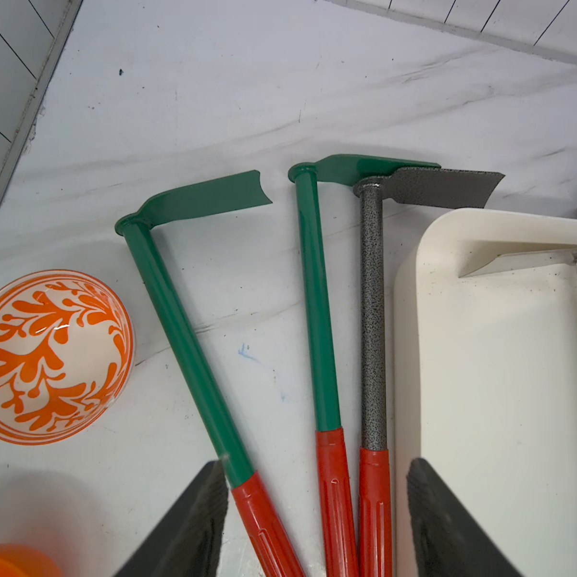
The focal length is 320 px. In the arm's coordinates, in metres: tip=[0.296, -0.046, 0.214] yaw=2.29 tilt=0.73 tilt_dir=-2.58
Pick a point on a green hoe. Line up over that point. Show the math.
Green hoe: at (318, 309)
Where the gripper would land: (271, 410)
Gap right in the image: about 0.038 m
Gap up in the image: about 0.080 m
Image right, in the arm's axes = (cos(yaw), sin(yaw)) = (cos(2.29), sin(2.29)) = (-0.659, 0.752)
Image up, in the arm's axes = (-sin(yaw), cos(yaw)) = (-0.752, -0.659)
Move = gap right * image right + gap up * image up = 0.038 * (-0.659, 0.752) + 0.080 * (-0.752, -0.659) = (-0.085, -0.024) m
Target = tip + move = (0.296, -0.046) + (-0.085, -0.024) = (0.211, -0.070) m
Distance to move = sqrt((-0.085)^2 + (-0.024)^2) = 0.088 m
Already lined up (within 0.02 m)? 0.088 >= 0.02, so no
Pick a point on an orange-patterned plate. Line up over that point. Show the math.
Orange-patterned plate: at (45, 357)
Where the gripper would land: (271, 410)
Gap right in the image: about -0.183 m
Gap up in the image: about 0.042 m
Image right, in the arm's axes = (cos(yaw), sin(yaw)) = (cos(2.29), sin(2.29)) = (-0.659, 0.752)
Image up, in the arm's axes = (-sin(yaw), cos(yaw)) = (-0.752, -0.659)
Move = gap right * image right + gap up * image up = -0.183 * (-0.659, 0.752) + 0.042 * (-0.752, -0.659) = (0.089, -0.165) m
Target = tip + move = (0.296, -0.046) + (0.089, -0.165) = (0.385, -0.211) m
Distance to move = sqrt(0.089^2 + (-0.165)^2) = 0.187 m
Already lined up (within 0.02 m)? 0.187 >= 0.02, so no
